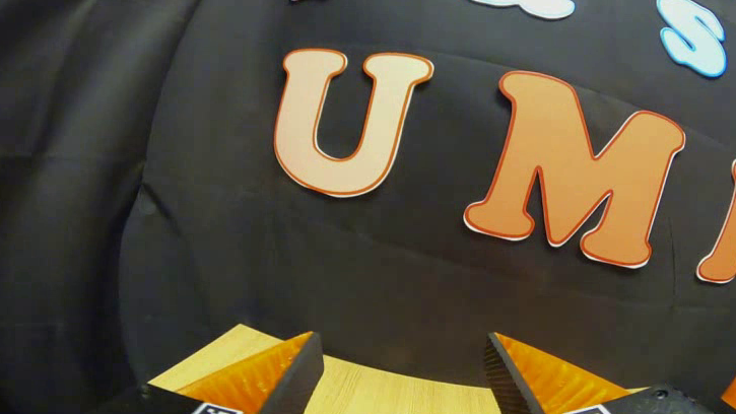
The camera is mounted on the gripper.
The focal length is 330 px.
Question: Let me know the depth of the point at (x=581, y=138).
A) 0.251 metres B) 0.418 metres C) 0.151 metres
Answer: B

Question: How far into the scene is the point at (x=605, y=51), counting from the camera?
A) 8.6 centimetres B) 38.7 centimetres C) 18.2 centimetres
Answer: B

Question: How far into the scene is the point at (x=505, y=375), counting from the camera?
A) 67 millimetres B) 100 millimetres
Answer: B

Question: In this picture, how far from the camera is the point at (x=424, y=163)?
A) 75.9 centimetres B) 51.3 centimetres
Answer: B

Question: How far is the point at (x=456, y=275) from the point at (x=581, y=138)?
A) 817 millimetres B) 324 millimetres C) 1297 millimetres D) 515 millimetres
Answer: B

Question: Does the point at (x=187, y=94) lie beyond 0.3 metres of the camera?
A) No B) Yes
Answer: B

